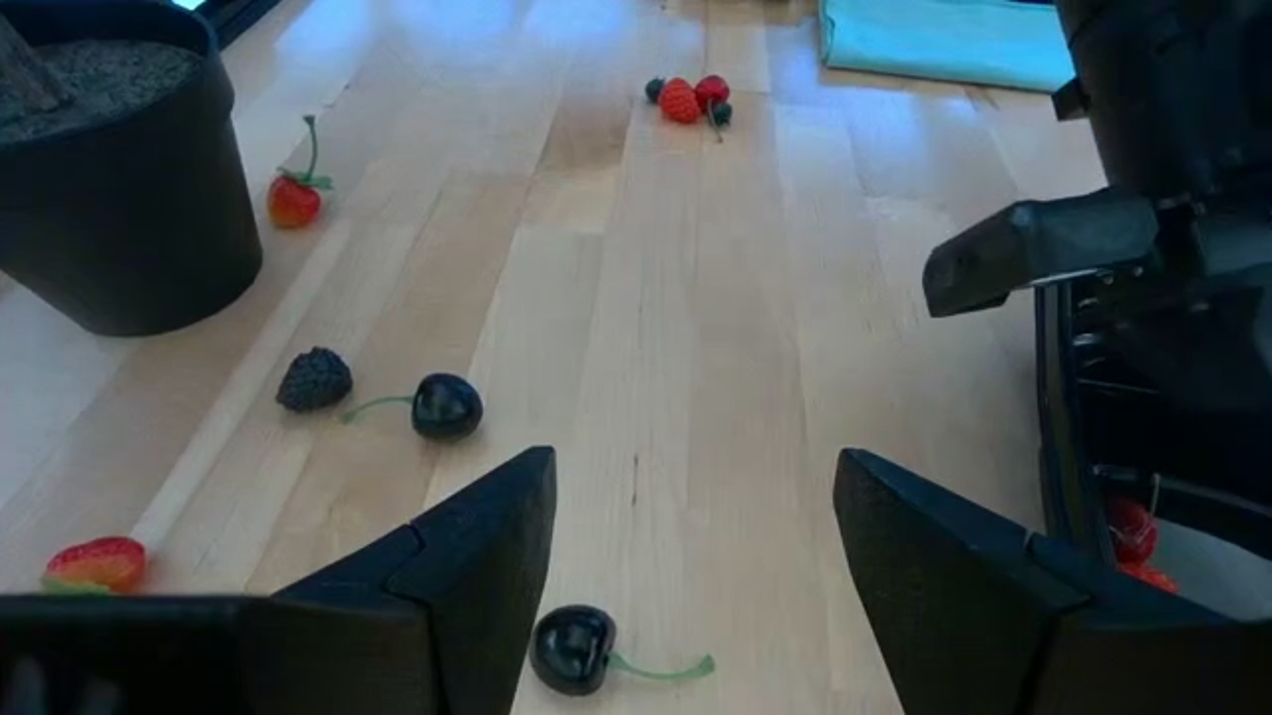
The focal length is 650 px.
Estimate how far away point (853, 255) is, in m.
0.328
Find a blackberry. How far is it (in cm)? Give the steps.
Position in the image: (311, 378)
Endpoints: (289, 408), (341, 356)
Size in the image = √((341 - 289)² + (408 - 356)²) = 74 px
True size ≈ 2.7 cm
Distance = focal length · true size / size in the image = 650 · 2.7 / 74 = 23.7 cm
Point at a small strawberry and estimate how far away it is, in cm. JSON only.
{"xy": [295, 195], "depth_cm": 31.3}
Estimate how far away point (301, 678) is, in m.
0.041
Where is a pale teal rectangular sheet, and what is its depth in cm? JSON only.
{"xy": [935, 46], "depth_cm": 46.9}
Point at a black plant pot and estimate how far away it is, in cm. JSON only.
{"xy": [120, 189], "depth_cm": 21.7}
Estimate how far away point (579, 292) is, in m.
0.299
